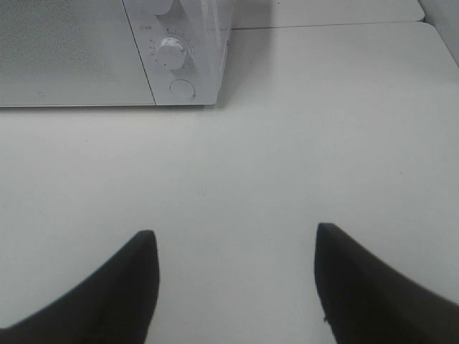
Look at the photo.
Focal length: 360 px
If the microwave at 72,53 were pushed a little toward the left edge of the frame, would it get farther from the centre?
Yes
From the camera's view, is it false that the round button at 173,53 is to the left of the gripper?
No
